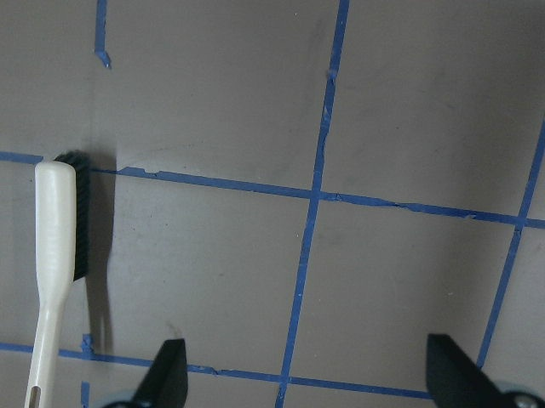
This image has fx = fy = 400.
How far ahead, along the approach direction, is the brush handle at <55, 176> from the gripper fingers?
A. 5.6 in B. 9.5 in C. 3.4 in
B.

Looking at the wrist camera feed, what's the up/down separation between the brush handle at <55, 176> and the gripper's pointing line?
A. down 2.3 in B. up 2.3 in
B.

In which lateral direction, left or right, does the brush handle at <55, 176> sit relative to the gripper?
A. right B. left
B.

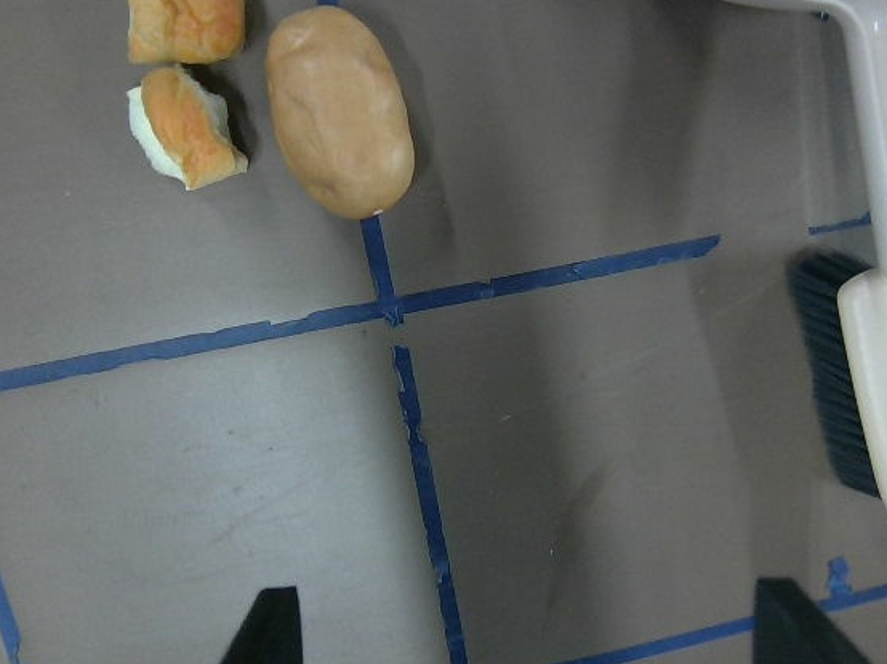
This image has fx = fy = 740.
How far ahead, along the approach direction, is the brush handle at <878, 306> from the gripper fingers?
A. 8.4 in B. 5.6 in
A.

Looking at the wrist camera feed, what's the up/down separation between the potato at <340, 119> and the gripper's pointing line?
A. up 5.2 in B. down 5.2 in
A.

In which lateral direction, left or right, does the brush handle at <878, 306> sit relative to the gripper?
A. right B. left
A.

